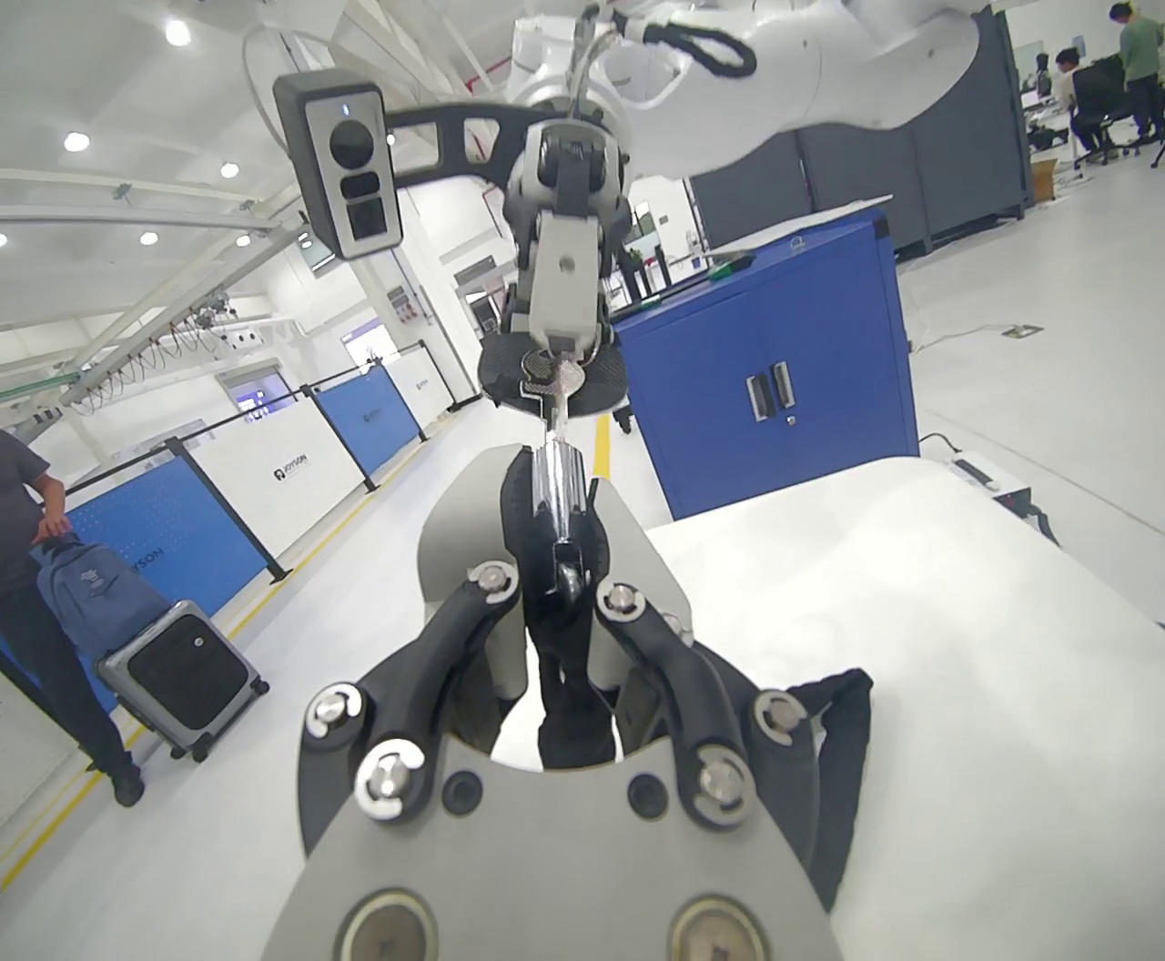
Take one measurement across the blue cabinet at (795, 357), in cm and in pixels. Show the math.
Actual size ~ 63.7 cm
Edge pixels: (632, 401), (903, 328)
Apparent size = sqrt((903 - 632)**2 + (401 - 328)**2) = 281 px
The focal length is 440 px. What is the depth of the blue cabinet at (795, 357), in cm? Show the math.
Distance = focal length * actual size / apparent size = 440 * 63.7 / 281 = 99.7 cm
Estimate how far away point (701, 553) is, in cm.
50.7
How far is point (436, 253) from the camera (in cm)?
594.1
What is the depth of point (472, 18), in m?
4.481
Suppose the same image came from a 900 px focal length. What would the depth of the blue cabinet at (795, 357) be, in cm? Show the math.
Distance = focal length * actual size / apparent size = 900 * 63.7 / 281 = 204.0 cm
